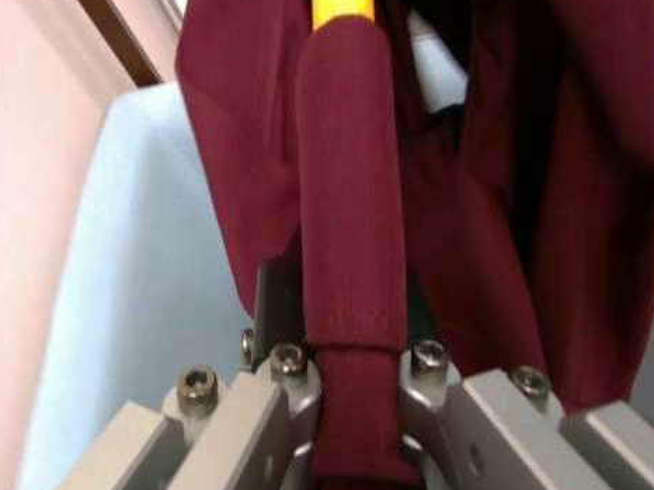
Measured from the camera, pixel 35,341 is 55 centimetres away.
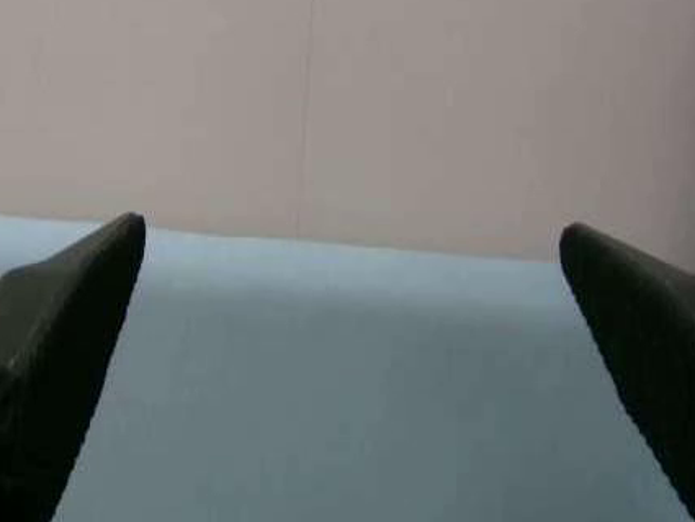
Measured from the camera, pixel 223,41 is 60 centimetres away.
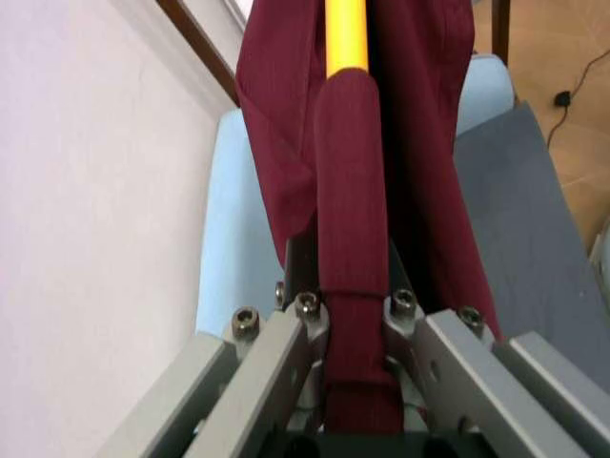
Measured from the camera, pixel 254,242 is 72 centimetres away.
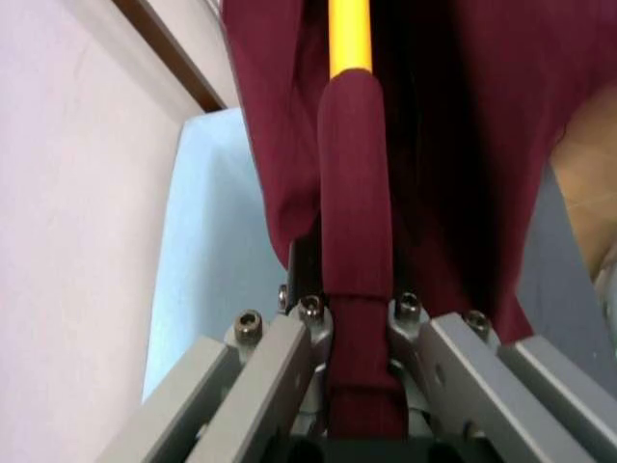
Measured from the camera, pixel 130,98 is 64 centimetres away.
